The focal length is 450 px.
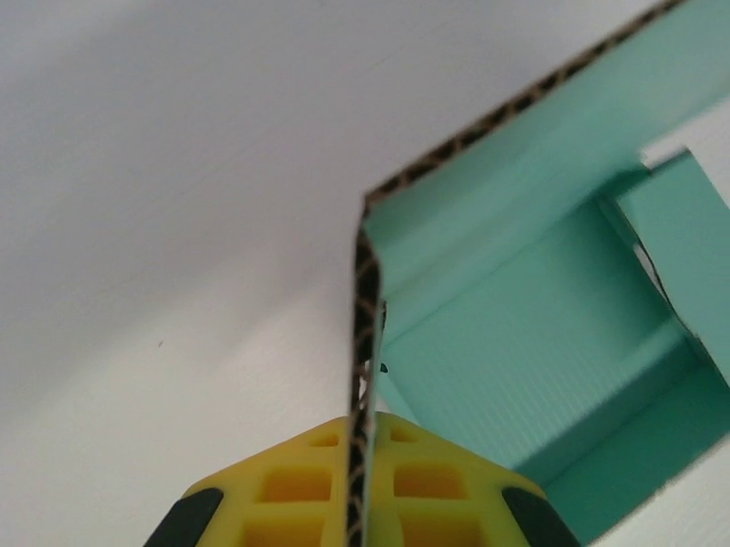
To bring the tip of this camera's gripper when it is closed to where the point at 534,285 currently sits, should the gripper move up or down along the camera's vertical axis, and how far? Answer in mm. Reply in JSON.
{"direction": "up", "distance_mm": 28}

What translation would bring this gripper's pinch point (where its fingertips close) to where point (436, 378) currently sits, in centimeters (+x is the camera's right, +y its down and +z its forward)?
(3.5, 1.7, 12.4)

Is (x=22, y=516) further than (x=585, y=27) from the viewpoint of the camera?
No

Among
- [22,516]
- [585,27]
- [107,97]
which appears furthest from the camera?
[585,27]

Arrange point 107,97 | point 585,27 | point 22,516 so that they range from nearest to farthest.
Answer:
1. point 22,516
2. point 107,97
3. point 585,27

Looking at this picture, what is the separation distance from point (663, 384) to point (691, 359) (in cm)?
2.0

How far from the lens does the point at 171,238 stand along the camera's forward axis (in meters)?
0.21

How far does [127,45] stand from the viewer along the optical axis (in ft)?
0.73

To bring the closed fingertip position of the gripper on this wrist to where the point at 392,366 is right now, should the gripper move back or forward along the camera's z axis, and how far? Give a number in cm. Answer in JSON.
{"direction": "forward", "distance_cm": 12.3}

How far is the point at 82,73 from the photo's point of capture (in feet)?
0.72

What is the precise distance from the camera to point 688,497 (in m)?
0.22

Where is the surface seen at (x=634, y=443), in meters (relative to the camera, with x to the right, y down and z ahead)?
(0.132, 0.082, 0.213)

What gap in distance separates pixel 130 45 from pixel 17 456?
20.0cm

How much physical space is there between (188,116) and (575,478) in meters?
0.26

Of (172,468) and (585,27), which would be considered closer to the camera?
(172,468)

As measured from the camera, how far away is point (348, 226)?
8.78 inches

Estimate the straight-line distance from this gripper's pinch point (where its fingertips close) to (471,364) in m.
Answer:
0.14

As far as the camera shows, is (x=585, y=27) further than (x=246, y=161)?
Yes

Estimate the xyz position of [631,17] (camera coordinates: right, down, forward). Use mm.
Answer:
(156, -148, 255)

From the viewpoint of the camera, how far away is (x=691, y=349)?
8.83 inches

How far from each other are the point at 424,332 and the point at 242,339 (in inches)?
3.45

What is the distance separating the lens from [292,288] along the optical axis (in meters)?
0.22

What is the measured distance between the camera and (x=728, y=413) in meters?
0.21

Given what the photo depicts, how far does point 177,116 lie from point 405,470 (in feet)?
0.69

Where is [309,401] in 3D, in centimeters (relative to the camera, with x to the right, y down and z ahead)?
(-2.4, 6.0, 21.1)

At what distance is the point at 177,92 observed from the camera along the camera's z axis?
0.22 meters

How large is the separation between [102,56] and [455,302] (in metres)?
0.21
